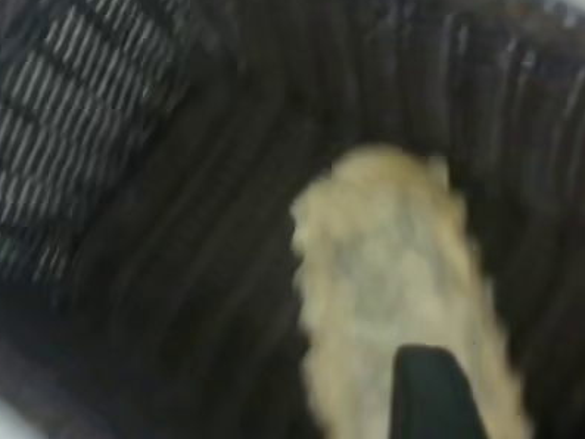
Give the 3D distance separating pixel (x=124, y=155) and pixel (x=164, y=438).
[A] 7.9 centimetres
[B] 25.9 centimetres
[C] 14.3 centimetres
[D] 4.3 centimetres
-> C
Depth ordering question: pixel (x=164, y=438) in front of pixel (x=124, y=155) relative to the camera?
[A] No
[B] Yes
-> B
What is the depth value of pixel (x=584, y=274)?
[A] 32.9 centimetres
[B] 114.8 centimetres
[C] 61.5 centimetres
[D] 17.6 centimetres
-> A
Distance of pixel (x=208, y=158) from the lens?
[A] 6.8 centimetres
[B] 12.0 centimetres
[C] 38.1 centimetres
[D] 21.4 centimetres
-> C
